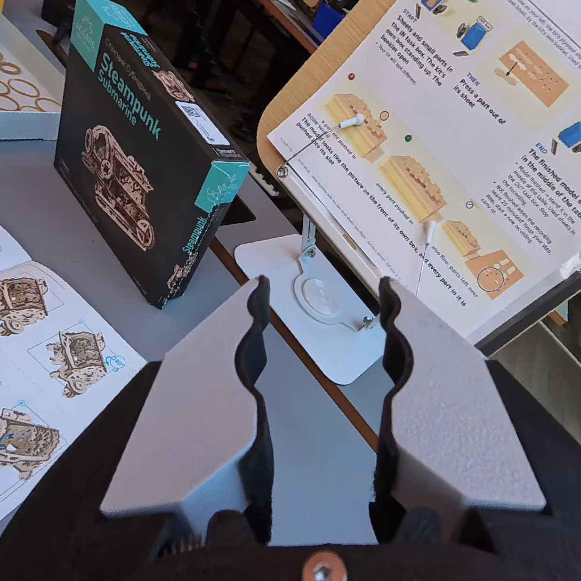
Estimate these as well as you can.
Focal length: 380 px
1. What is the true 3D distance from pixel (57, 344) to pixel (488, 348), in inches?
around 14.2 inches
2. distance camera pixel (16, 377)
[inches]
around 11.2 inches
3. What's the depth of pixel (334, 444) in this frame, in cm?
around 38.5 centimeters
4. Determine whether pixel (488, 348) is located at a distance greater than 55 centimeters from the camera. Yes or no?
no
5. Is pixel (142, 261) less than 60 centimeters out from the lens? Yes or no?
yes
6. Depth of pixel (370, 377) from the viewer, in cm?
around 48.1 centimeters
